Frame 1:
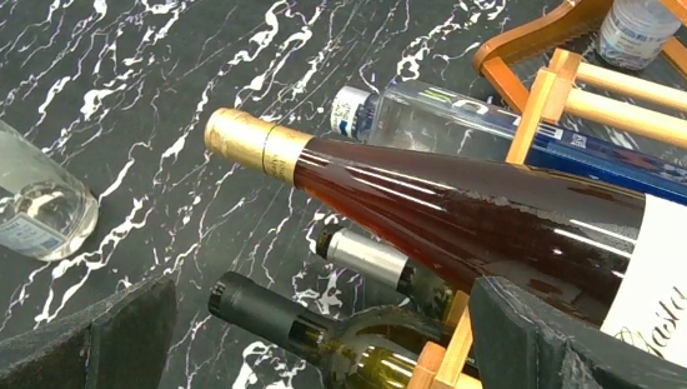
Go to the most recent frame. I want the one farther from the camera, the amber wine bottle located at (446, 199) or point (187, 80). point (187, 80)
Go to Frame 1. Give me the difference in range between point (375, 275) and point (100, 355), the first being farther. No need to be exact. 29 centimetres
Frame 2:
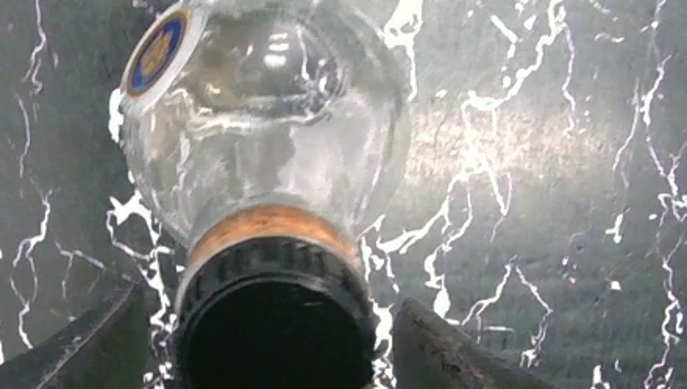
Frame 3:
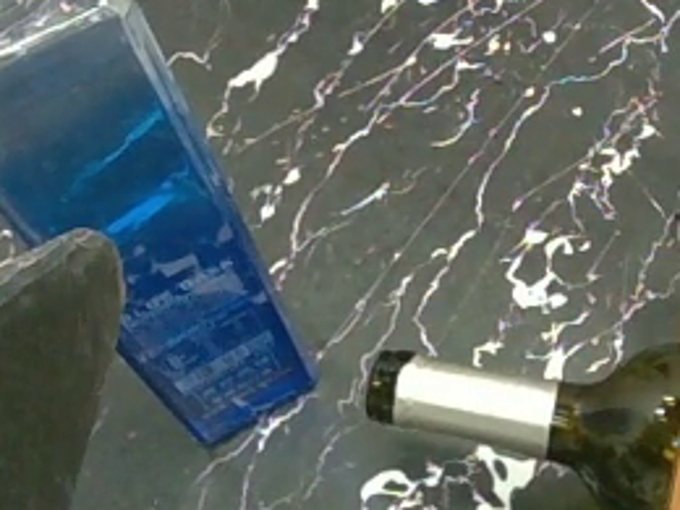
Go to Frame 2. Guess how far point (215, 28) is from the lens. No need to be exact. 18 centimetres
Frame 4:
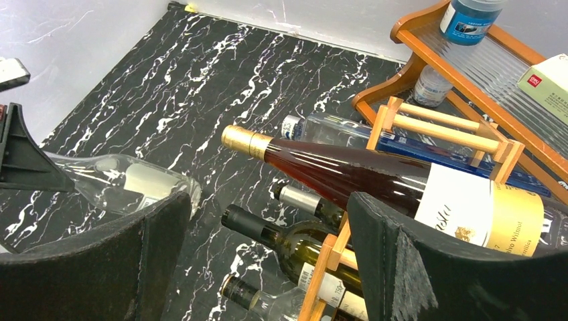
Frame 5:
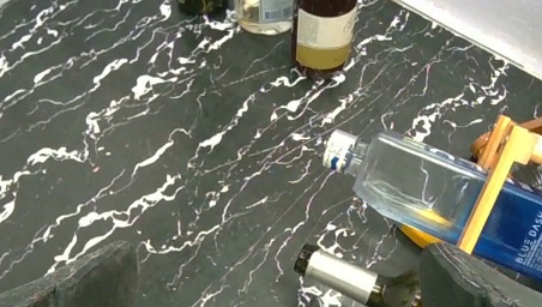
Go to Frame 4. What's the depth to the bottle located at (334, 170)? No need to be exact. 28 centimetres
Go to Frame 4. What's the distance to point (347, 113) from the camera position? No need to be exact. 59 centimetres
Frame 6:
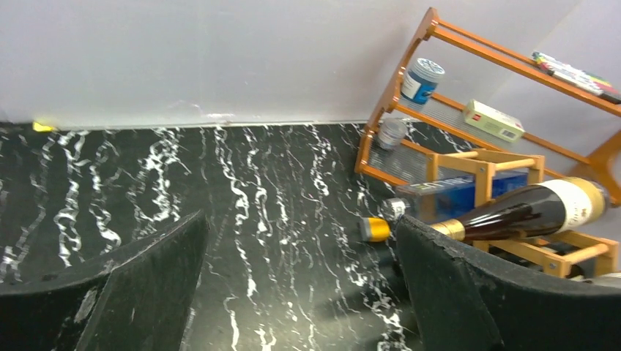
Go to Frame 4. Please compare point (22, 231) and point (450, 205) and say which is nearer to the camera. point (450, 205)
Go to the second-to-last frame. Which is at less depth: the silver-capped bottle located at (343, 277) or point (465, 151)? the silver-capped bottle located at (343, 277)
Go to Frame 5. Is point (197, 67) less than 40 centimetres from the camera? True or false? false
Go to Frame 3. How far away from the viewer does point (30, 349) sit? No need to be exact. 13 centimetres
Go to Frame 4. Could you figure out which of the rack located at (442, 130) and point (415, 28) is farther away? point (415, 28)
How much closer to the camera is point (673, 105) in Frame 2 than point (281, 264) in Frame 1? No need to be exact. 14 centimetres
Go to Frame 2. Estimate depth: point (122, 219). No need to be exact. 34 centimetres
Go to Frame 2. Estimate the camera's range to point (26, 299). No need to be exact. 35 centimetres
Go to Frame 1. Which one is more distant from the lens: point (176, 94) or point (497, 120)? point (176, 94)
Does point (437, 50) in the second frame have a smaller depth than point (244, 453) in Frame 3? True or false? true
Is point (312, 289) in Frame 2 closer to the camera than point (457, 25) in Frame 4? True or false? true
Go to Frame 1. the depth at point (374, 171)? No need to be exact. 26 centimetres
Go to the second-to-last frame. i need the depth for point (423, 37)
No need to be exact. 72 centimetres
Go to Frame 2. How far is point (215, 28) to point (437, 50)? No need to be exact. 18 centimetres
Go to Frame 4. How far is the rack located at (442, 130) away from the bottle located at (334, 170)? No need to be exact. 11 centimetres
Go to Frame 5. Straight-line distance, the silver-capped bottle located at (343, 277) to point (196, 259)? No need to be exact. 17 centimetres
